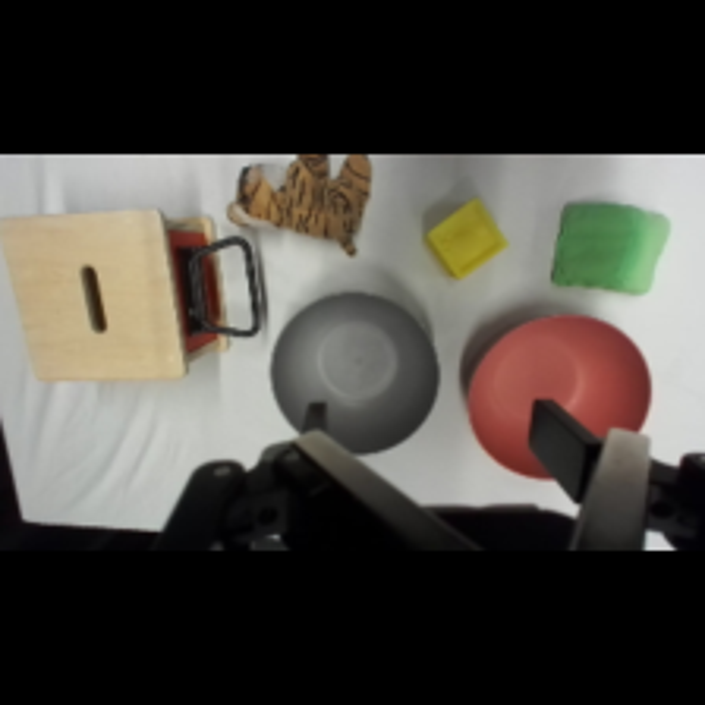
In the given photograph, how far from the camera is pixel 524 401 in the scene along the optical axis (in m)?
0.434

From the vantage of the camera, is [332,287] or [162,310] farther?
[332,287]

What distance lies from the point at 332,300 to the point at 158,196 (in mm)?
231

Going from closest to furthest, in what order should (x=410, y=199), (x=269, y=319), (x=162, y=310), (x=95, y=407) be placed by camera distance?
(x=162, y=310)
(x=410, y=199)
(x=269, y=319)
(x=95, y=407)

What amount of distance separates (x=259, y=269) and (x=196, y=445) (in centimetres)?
24.2

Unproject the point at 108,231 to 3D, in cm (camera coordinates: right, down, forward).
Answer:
(-21.2, -10.9, 32.9)

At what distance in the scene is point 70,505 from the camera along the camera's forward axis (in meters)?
0.530

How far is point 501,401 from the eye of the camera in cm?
43.5

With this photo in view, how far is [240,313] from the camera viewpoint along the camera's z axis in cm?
44.4

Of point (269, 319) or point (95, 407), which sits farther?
point (95, 407)

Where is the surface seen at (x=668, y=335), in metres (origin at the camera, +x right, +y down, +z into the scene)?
(0.337, -0.024, 0.408)

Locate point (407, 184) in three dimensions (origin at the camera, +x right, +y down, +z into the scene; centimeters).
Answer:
(5.6, -18.0, 39.5)

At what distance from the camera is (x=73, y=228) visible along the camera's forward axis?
332 mm

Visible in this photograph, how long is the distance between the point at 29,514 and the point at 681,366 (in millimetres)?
855

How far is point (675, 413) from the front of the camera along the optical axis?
1.399 ft

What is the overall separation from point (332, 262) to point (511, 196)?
0.197m

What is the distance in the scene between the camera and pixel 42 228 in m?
0.334

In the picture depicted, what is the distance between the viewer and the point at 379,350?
0.439 m

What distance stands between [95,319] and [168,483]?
0.251m

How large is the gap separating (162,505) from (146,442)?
0.305 ft

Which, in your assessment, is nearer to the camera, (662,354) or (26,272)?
(26,272)

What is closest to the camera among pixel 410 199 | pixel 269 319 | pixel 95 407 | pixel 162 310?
pixel 162 310

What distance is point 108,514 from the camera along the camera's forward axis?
1.730 ft
